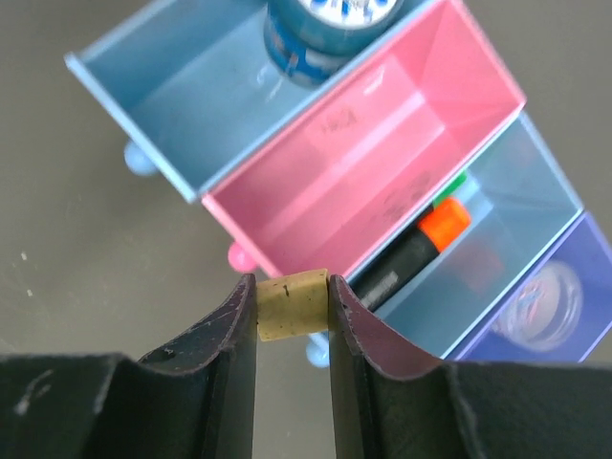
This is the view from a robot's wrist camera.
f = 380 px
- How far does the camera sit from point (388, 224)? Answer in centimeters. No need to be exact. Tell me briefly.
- About 20 centimetres.
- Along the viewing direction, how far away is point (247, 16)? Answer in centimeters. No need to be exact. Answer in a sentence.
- The depth is 23 centimetres.
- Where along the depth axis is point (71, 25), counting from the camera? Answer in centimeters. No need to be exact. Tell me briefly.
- Maybe 21 centimetres.
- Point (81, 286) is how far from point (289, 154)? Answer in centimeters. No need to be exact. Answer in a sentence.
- They're about 15 centimetres apart.
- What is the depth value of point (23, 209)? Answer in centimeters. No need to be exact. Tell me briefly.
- 21 centimetres or so.
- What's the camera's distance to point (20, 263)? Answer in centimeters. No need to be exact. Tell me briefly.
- Roughly 21 centimetres.
